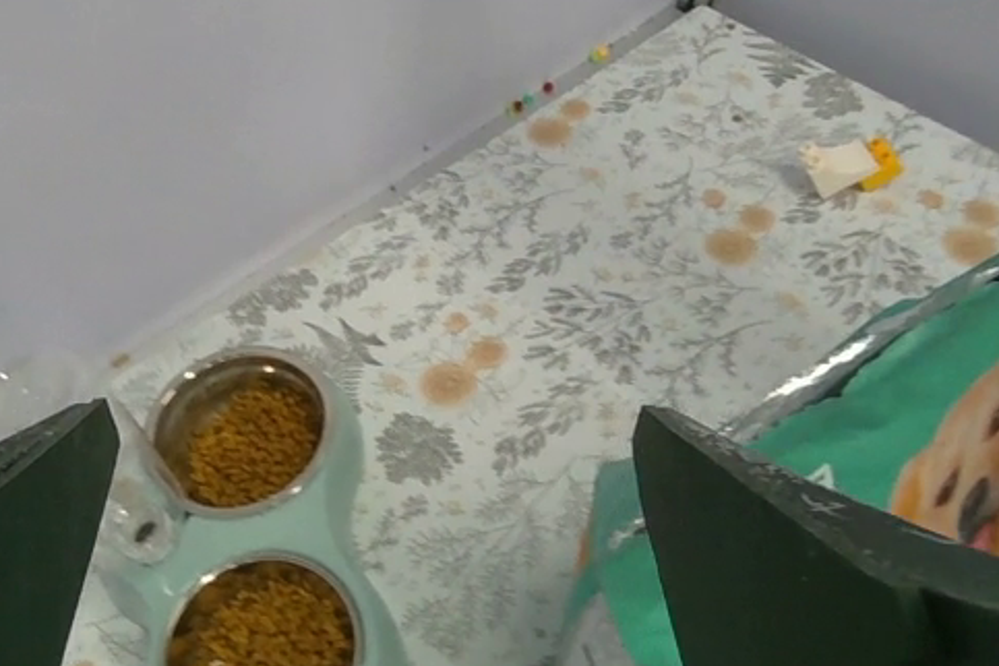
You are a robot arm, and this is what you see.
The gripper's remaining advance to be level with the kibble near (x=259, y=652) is 0.10 metres.
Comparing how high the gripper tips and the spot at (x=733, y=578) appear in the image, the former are higher.
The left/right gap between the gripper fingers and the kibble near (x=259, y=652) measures 0.07 metres left.
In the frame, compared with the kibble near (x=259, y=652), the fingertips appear higher.
